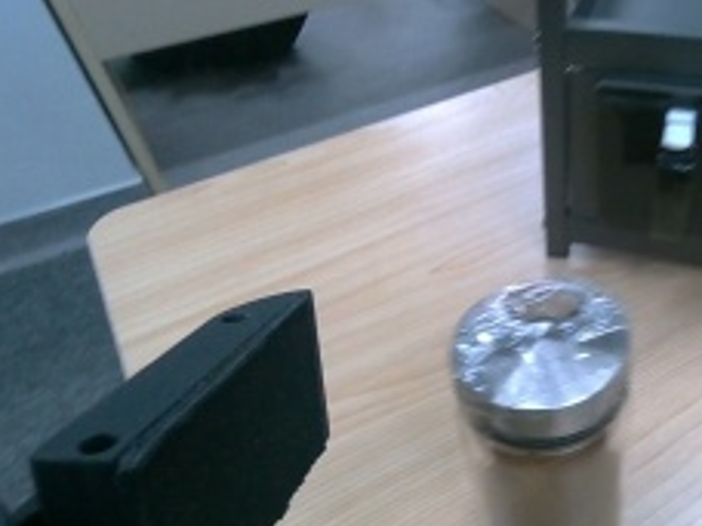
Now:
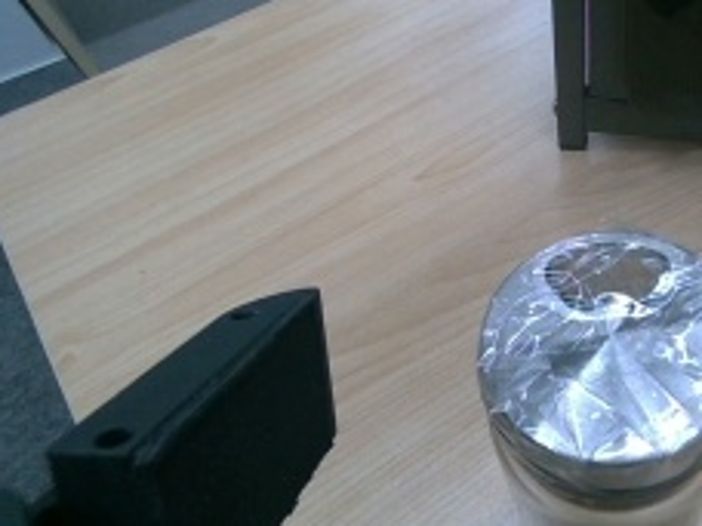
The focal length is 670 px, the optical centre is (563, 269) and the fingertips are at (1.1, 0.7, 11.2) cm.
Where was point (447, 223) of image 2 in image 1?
[451, 304]
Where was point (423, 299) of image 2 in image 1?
[426, 360]
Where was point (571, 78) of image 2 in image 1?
[555, 201]
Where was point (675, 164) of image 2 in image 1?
[637, 272]
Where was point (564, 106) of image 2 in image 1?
[551, 222]
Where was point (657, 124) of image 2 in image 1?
[623, 239]
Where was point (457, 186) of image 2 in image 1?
[462, 277]
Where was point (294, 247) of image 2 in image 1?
[327, 313]
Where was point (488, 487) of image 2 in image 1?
[458, 500]
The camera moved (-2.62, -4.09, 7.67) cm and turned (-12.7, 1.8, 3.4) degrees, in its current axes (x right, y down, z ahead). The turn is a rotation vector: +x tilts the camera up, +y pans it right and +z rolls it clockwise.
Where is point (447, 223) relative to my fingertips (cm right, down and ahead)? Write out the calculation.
In image 1: (451, 304)
Lens distortion: small
Without the rotation = (451, 304) rotated by (12.7, -1.8, -3.4) degrees = (426, 162)
Shift in y = 162 - 223 = -61 px
Pixels from centre = 162 - 269 = -107 px
Depth = (focal length * move down - pixels from centre * move ahead) / shift = (670 * (-4.09) - (-107) * 7.67) / (-61) = (-2740.3 - (-820.69)) / (-61) = -1919.61 / (-61) = 31.5 cm
Right of the camera = (x - centre x) * depth / focal length = (447 - 563) * 31.5 / 670 = -5.5 cm
Down from the camera = (y - centre y) * depth / focal length = (223 - 269) * 31.5 / 670 = -2.2 cm
Offset = (right, down, depth) - fingertips = (-5.5, -2.2, 31.5) - (1.1, 0.7, 11.2) = (-6.6, -2.9, 20.3) cm
Between the fingers? no
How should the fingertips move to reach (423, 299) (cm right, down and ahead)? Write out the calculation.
In image 1: (426, 360)
Lens distortion: small
Without the rotation = (426, 360) rotated by (12.7, -1.8, -3.4) degrees = (406, 220)
Shift in y = 220 - 299 = -79 px
Pixels from centre = 220 - 269 = -49 px
Depth = (focal length * move down - pixels from centre * move ahead) / shift = (670 * (-4.09) - (-49) * 7.67) / (-79) = (-2740.3 - (-375.83)) / (-79) = -2364.47 / (-79) = 29.9 cm
Right of the camera = (x - centre x) * depth / focal length = (423 - 563) * 29.9 / 670 = -6.2 cm
Down from the camera = (y - centre y) * depth / focal length = (299 - 269) * 29.9 / 670 = 1.3 cm
Offset = (right, down, depth) - fingertips = (-6.2, 1.3, 29.9) - (1.1, 0.7, 11.2) = (-7.3, 0.6, 18.7) cm
Between the fingers? no
